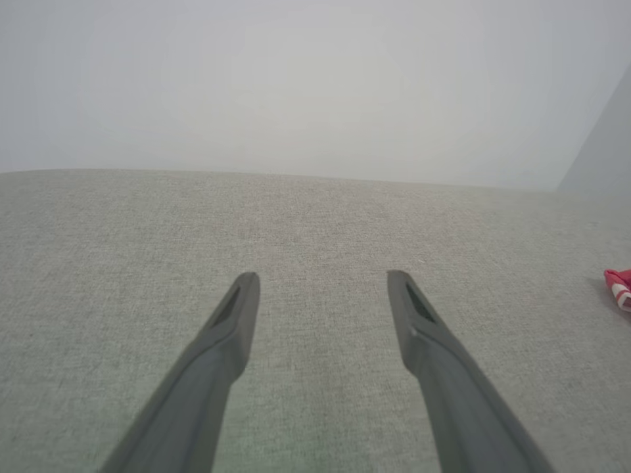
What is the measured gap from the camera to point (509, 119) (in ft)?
1.865

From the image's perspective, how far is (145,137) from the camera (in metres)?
0.510

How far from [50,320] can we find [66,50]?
42.7cm

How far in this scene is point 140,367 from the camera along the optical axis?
0.168 meters

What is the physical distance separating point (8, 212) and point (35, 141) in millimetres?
305

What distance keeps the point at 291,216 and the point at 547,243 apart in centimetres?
23.8

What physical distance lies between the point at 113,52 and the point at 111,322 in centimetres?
42.3

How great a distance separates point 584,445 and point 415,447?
3.50 inches

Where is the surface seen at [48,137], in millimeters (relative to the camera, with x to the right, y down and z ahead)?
(-408, -152, 493)

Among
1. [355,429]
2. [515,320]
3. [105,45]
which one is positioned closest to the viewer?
[355,429]

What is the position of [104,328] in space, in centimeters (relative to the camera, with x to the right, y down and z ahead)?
(-11.8, 5.1, 18.5)

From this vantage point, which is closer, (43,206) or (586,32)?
(43,206)

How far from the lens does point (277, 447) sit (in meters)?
0.144

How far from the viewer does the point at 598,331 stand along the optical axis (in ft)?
0.685

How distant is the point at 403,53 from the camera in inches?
18.91

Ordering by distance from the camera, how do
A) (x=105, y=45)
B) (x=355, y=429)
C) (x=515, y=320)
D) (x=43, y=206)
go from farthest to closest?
(x=105, y=45) → (x=43, y=206) → (x=515, y=320) → (x=355, y=429)

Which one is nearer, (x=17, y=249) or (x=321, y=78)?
(x=17, y=249)

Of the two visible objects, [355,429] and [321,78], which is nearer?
[355,429]

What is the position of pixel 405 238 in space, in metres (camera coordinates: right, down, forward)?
(0.076, 0.001, 0.272)

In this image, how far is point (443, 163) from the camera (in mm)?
608

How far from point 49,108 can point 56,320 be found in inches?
17.29

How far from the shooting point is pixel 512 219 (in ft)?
1.064

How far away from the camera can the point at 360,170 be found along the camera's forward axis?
590 millimetres
